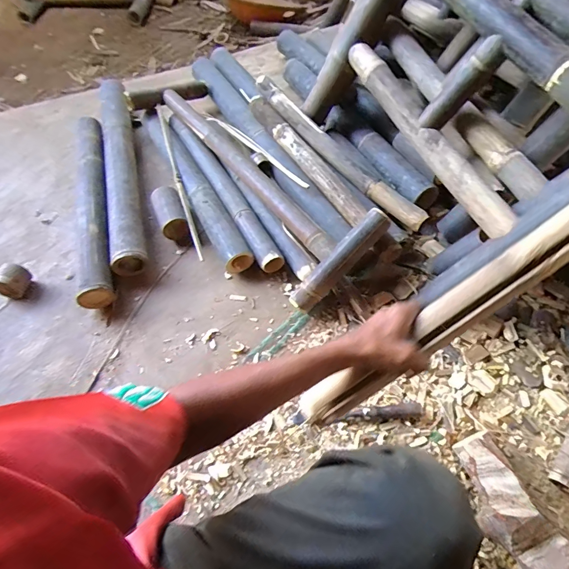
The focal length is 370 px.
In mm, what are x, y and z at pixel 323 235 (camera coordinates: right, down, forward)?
(86, -109, 825)

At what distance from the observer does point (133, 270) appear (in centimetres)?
88.3

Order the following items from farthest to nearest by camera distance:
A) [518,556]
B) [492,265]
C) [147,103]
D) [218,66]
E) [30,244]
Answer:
[218,66]
[147,103]
[30,244]
[518,556]
[492,265]

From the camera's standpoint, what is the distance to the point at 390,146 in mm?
982

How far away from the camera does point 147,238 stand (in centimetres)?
92.4

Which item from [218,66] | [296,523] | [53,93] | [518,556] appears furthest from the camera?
[53,93]

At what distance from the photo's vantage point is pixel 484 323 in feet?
2.543

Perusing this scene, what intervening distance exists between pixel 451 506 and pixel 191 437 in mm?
265

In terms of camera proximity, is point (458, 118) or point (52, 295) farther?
point (52, 295)

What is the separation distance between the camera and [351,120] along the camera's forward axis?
3.615 ft

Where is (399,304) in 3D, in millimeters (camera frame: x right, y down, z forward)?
(156, 28, 505)

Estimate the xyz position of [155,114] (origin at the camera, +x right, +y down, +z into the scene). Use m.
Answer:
(-0.376, -0.498, 1.092)

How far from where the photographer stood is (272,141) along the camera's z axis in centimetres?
101.4

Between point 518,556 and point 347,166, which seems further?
point 347,166

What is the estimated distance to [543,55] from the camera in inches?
24.61

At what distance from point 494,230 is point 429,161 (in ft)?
0.638

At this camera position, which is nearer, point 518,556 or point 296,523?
point 296,523

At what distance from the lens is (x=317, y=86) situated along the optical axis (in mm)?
1004

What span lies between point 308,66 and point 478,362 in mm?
1067

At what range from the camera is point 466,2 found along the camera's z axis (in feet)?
2.252

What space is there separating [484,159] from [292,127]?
0.486 m

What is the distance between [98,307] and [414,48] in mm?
928

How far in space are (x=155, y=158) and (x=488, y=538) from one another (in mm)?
1165
